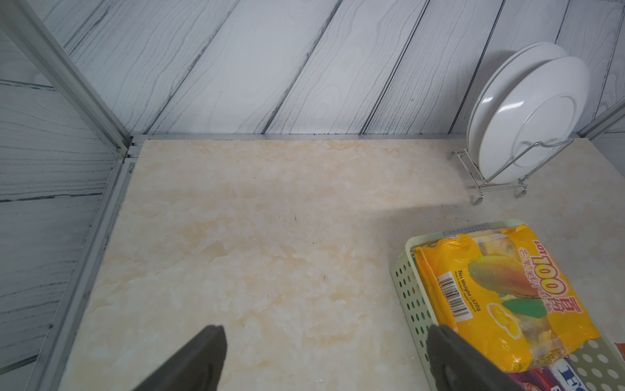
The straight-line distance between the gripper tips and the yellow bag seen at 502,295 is 252 millimeters.
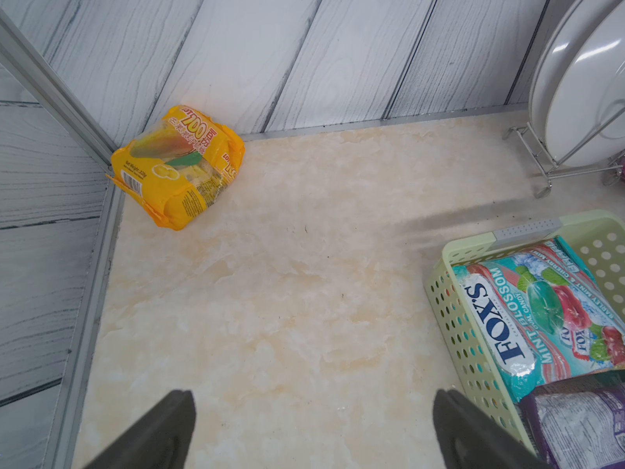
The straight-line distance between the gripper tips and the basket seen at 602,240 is 409 millimeters.
